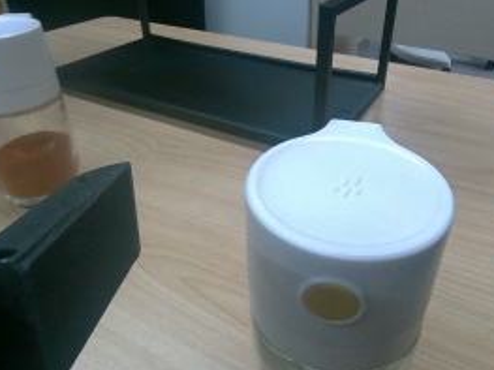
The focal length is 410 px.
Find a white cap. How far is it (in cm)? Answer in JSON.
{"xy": [350, 200], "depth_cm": 12.3}
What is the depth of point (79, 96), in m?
0.537
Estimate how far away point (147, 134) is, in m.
0.450
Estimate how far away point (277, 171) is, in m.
0.134
